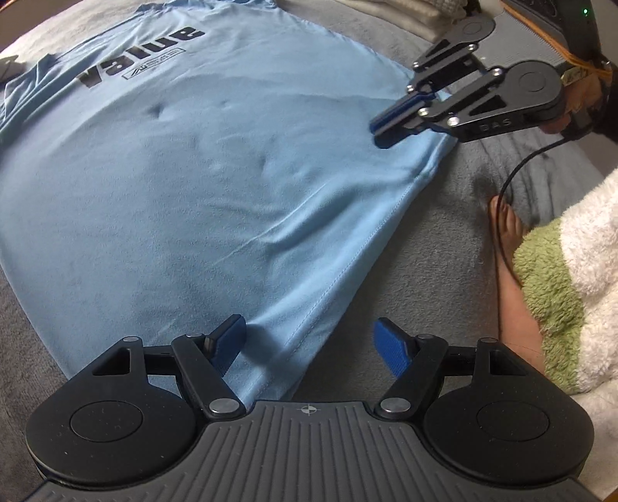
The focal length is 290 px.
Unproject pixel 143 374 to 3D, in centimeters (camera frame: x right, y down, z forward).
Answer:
(-4.5, 3.3, 6.5)

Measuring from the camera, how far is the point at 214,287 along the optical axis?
0.164 meters

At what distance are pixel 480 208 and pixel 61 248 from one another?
36.5cm

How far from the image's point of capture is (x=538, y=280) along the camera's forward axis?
14.9 cm

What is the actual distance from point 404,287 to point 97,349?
0.207 m

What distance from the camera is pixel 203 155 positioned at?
0.201 meters

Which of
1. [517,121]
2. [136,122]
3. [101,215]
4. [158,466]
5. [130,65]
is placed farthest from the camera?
[130,65]

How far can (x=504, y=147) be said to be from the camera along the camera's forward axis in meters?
0.313

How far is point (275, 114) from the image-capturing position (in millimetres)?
235

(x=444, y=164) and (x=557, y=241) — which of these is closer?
(x=557, y=241)

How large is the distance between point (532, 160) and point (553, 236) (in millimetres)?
278

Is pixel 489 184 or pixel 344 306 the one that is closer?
pixel 344 306

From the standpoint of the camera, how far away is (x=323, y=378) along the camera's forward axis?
16.3 centimetres

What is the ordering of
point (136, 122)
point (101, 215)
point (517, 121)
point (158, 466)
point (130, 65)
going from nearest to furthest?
point (158, 466) < point (517, 121) < point (101, 215) < point (136, 122) < point (130, 65)

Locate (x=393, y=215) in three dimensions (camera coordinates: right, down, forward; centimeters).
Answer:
(6.5, -3.0, 21.8)

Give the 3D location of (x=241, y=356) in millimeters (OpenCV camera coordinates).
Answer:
(-38, 57, 153)

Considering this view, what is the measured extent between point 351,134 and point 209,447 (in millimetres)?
254

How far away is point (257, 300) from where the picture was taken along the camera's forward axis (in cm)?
16.9

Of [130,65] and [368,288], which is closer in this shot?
[368,288]

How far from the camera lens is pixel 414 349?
95 mm

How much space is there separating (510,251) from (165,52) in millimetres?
445

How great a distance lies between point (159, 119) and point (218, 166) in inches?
3.21

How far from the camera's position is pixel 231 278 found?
16.9 centimetres
